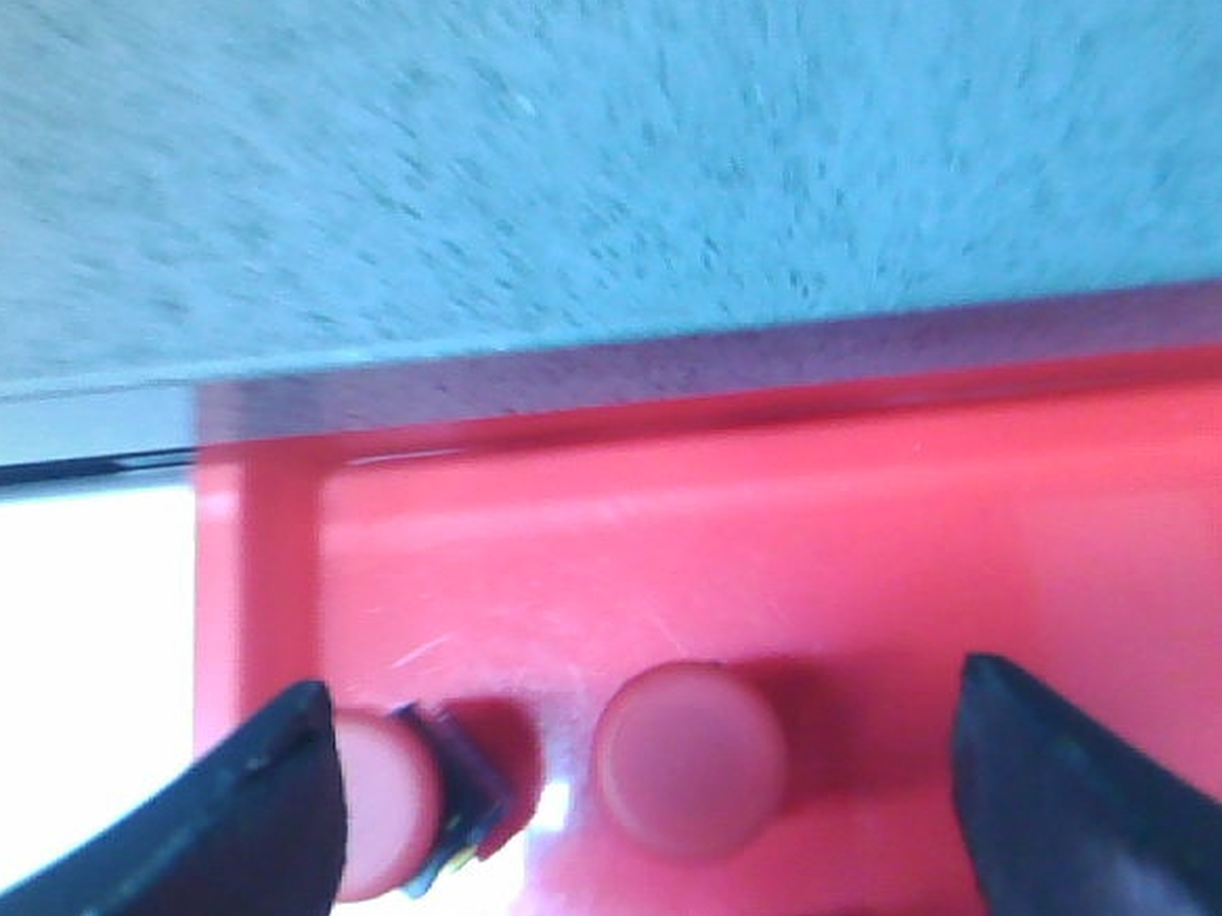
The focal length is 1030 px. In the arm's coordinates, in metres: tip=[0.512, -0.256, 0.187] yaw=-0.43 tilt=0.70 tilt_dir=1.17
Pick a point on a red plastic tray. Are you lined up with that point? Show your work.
Red plastic tray: pixel (1097, 522)
Going straight down, the gripper lands at: (675, 782)
Error right in the picture ≈ 0.114 m
Error up in the picture ≈ 0.068 m
Picture right, in the arm's axes = (cos(yaw), sin(yaw)) = (cos(-0.43), sin(-0.43)) = (0.909, -0.417)
Picture up, in the arm's axes = (-sin(yaw), cos(yaw)) = (0.417, 0.909)
Move = error right × picture right + error up × picture up = 0.114 × (0.909, -0.417) + 0.068 × (0.417, 0.909) = (0.132, 0.014) m
New position = tip + move = (0.512, -0.256) + (0.132, 0.014) = (0.644, -0.242) m
Distance to move = √(0.132² + 0.014²) = 0.133 m
Lined up (within 0.02 m)? 0.133 ≥ 0.02, so no
